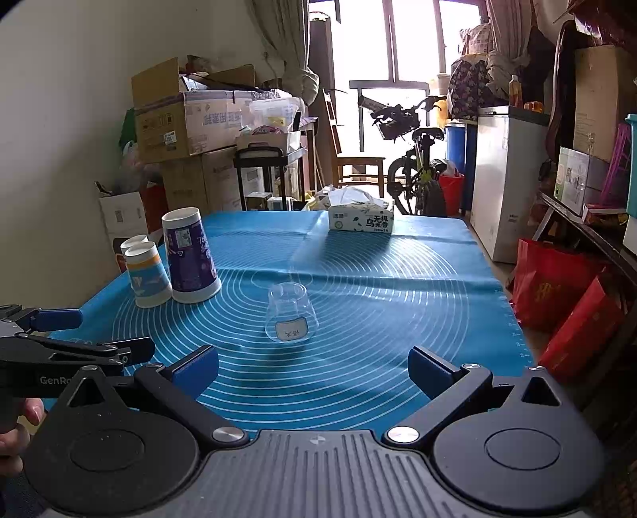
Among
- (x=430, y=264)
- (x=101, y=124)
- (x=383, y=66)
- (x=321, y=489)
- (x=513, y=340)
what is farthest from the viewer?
(x=383, y=66)

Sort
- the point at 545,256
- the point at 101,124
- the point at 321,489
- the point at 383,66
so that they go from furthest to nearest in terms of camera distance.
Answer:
1. the point at 383,66
2. the point at 101,124
3. the point at 545,256
4. the point at 321,489

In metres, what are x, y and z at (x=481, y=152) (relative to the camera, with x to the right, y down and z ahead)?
(0.987, -0.785, 1.512)

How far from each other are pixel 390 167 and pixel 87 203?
1.664 metres

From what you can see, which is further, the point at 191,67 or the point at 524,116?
the point at 191,67

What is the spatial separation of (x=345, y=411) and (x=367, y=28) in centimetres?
323.4

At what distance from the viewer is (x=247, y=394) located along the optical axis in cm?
25.7

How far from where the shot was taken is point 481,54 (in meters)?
1.324

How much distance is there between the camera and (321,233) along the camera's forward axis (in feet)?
1.951

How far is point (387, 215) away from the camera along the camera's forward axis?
1.817 ft

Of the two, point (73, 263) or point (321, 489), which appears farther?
point (73, 263)

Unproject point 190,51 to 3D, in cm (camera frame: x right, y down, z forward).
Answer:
(-80.1, -140.6, 130.3)

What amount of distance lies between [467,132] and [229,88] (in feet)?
5.055

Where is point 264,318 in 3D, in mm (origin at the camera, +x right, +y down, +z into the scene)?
(-68, 48, 358)

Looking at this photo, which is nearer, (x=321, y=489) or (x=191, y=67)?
(x=321, y=489)

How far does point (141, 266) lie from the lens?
36.4 centimetres

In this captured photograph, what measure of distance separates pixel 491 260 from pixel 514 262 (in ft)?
0.424

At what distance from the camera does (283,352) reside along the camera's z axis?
0.305 meters

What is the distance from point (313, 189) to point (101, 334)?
1.872 m

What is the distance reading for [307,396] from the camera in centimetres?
25.2

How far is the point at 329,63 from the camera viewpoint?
1.869 meters

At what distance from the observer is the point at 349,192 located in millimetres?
566

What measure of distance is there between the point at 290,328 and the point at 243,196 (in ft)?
2.678
